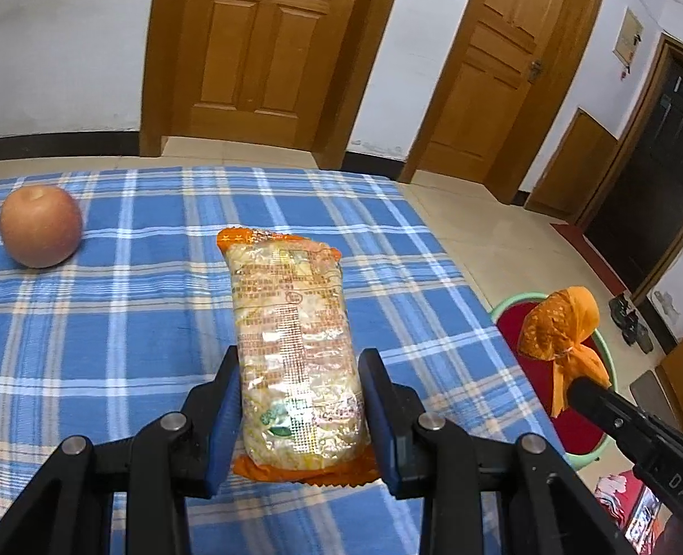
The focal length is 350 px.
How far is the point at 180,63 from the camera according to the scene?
127.0cm

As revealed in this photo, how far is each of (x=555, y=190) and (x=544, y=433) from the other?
2.66 meters

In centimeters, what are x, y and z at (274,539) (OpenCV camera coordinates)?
(-3.3, 14.5, 14.8)

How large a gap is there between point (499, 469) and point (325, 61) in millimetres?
1792

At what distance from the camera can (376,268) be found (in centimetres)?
33.6

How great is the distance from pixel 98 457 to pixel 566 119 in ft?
8.62

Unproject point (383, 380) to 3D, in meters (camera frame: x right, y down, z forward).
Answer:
(0.013, 0.031, 0.101)

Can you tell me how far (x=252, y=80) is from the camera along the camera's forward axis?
1455mm

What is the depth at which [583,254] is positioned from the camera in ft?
7.17

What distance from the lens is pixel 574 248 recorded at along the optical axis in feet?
7.18

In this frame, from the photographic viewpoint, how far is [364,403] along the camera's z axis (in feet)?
0.34

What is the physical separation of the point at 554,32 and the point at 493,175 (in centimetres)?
117.7

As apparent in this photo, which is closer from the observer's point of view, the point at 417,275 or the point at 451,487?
the point at 451,487

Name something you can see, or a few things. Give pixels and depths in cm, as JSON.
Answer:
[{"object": "long orange-edged snack packet", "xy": [292, 340], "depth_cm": 11.0}, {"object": "blue checked tablecloth", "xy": [85, 345], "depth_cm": 18.7}, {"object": "apple", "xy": [40, 226], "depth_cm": 18.3}]

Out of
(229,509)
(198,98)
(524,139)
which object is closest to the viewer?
(229,509)

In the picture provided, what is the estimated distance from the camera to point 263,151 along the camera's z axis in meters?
1.67

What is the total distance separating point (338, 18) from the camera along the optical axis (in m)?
1.32

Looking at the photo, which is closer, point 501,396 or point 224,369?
point 224,369
